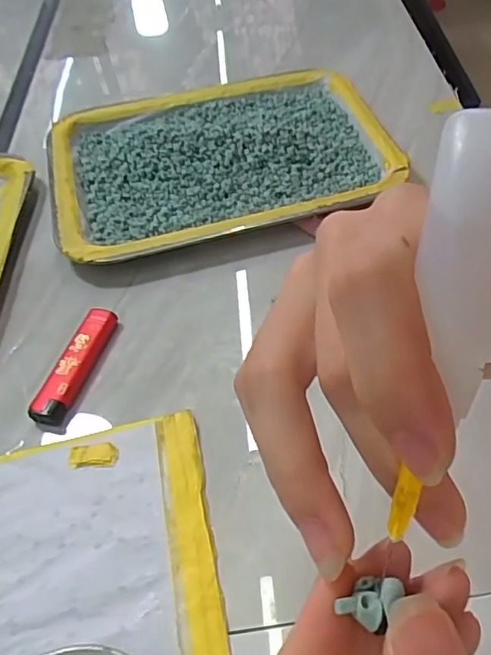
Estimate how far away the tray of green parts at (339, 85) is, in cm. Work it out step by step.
Opposite edges: (52, 199), (383, 126)
Real size ≈ 26.9 cm
Size in pixels = √((383 − 52)² + (199 − 126)²) = 339 px
Focal length ≈ 580 px
Depth = focal length × real size ÷ size in pixels = 580 × 26.9 ÷ 339 = 46.0 cm
